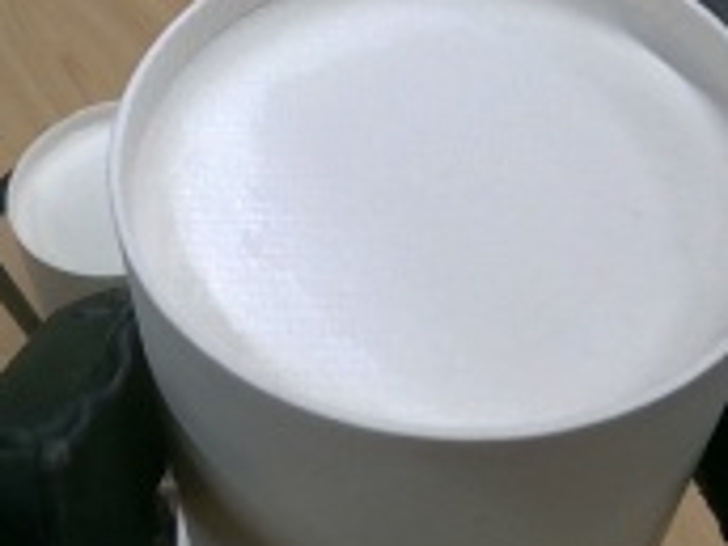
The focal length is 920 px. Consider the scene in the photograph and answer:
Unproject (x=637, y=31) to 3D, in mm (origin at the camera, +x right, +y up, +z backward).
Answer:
(25, 22, -86)

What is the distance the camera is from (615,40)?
0.086m

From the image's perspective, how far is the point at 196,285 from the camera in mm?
72

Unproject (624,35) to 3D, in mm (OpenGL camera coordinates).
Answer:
(24, 22, -86)

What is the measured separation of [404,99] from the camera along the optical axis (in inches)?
3.25

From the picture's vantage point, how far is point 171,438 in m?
0.084

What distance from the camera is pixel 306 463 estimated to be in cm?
6.6

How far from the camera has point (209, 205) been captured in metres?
0.076

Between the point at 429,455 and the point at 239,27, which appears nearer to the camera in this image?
the point at 429,455

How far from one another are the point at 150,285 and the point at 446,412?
0.024m

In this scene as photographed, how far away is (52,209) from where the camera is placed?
20.8 cm

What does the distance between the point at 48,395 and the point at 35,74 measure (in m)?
0.421

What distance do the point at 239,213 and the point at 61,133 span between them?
0.529 ft

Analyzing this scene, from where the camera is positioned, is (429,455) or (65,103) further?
(65,103)

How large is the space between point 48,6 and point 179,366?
468 millimetres

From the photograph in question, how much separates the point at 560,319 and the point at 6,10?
1.589 feet

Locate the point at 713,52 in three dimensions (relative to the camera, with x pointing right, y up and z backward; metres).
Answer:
(0.031, 0.019, -0.081)

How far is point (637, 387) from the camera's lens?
67 millimetres

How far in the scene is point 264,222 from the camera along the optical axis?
0.075m

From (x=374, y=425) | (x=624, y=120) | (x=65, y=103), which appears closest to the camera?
(x=374, y=425)

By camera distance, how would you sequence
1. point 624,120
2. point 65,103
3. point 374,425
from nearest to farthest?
1. point 374,425
2. point 624,120
3. point 65,103
